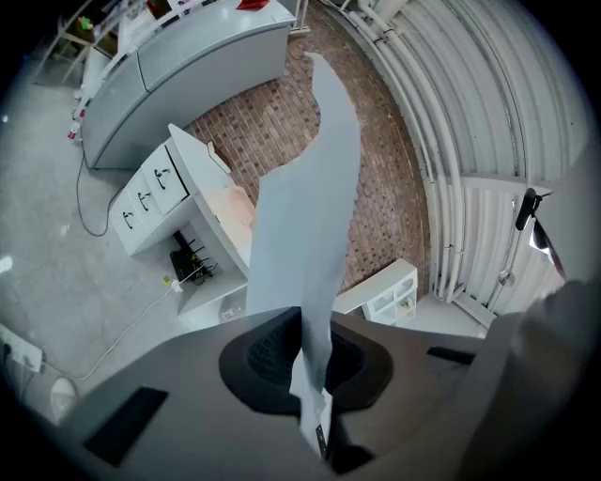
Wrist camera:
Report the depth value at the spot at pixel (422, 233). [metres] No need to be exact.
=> Looks like 1.75 m.
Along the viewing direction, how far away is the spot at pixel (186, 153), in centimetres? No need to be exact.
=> Somewhere near 54 cm.
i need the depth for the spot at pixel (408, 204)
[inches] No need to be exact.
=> 61 in.
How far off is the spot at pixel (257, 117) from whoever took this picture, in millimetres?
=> The camera is 1034 mm from the spot at pixel (257, 117).
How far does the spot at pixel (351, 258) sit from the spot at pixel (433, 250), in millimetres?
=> Around 1666 mm.
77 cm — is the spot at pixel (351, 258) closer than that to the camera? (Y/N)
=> N
